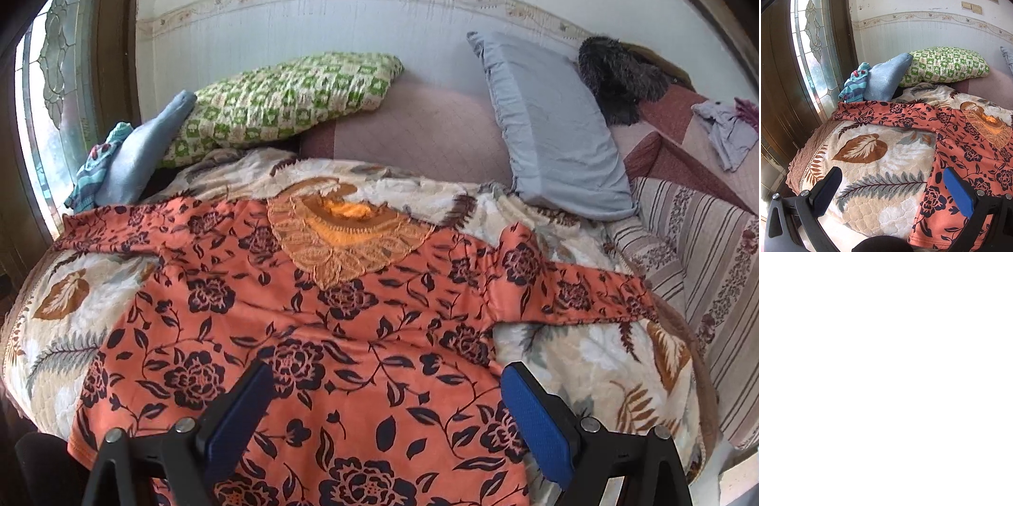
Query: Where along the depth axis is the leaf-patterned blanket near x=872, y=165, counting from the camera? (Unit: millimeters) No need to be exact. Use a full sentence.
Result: In camera coordinates, the leaf-patterned blanket near x=872, y=165 has a depth of 299 mm.
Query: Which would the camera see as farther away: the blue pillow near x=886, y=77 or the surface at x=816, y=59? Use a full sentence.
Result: As for the blue pillow near x=886, y=77 and the surface at x=816, y=59, the farther away is the surface at x=816, y=59.
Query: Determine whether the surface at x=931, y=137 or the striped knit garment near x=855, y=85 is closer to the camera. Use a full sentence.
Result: For the surface at x=931, y=137 versus the striped knit garment near x=855, y=85, closer to the camera is the surface at x=931, y=137.
